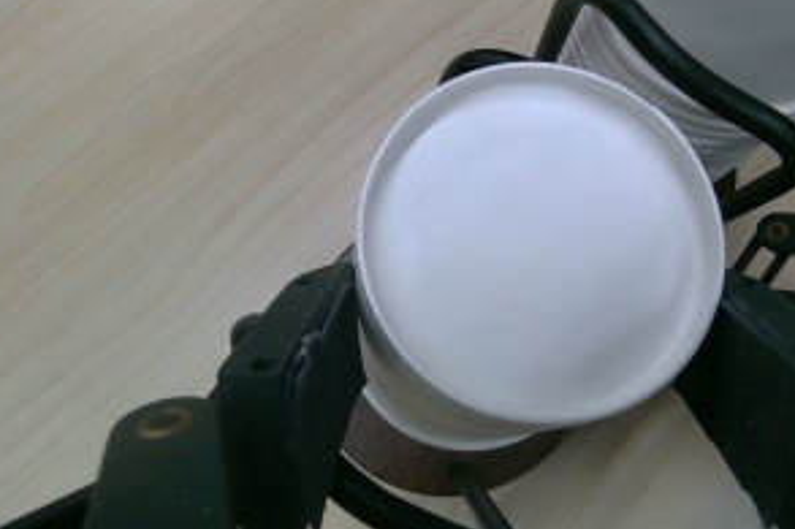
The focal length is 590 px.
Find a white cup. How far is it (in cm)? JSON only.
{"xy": [541, 234], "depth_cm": 8.7}
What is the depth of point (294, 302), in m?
0.087
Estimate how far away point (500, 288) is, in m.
0.085
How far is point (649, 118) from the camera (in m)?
0.089
